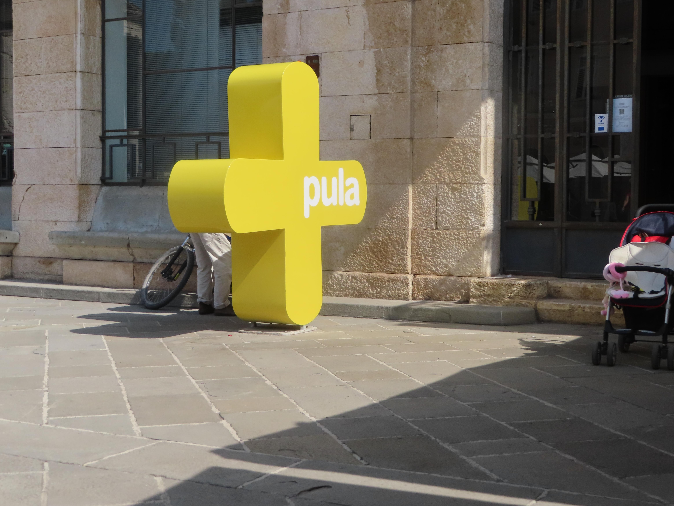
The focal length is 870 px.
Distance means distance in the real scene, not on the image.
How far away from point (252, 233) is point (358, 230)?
6.91ft

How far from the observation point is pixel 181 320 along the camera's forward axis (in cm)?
900

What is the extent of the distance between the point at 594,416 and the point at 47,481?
9.85ft

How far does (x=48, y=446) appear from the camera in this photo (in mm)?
4450

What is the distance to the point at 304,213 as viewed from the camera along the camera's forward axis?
308 inches

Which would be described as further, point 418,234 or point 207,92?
point 207,92

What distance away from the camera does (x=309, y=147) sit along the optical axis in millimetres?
7942

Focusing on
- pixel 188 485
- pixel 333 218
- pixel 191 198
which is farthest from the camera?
pixel 333 218

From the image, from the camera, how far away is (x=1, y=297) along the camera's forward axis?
10.9 metres

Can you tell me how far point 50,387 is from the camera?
5.84 metres

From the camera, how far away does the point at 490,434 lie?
4.65 meters

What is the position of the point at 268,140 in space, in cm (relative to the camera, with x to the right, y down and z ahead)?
(-59, -98, 760)

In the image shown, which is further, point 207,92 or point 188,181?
point 207,92

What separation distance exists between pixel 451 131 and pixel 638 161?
189 cm

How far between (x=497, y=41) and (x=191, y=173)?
391 cm

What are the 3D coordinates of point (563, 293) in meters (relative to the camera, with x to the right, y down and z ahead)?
(2.29, 0.41, 8.81)

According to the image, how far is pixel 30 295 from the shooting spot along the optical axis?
1098 cm

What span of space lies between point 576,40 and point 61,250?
267 inches

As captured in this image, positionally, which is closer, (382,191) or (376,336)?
(376,336)

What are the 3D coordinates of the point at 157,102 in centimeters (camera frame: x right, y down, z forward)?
(-237, -198, 1151)

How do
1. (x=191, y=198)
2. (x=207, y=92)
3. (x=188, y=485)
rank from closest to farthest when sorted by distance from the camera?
(x=188, y=485)
(x=191, y=198)
(x=207, y=92)

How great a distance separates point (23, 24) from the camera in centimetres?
1159

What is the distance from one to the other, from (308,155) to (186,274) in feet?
8.25
